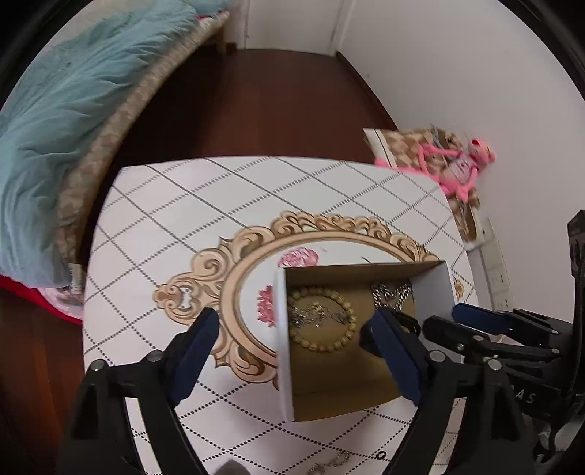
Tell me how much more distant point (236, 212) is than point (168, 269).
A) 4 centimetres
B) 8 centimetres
A
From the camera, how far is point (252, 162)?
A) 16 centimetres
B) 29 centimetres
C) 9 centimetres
B
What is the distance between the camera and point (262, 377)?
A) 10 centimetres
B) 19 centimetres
B
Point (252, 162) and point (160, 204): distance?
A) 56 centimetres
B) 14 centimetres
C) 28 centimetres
B
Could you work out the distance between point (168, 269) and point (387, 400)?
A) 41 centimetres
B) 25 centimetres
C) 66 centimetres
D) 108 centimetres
B
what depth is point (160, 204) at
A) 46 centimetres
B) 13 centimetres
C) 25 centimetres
C
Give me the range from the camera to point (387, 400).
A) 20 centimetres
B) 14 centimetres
B
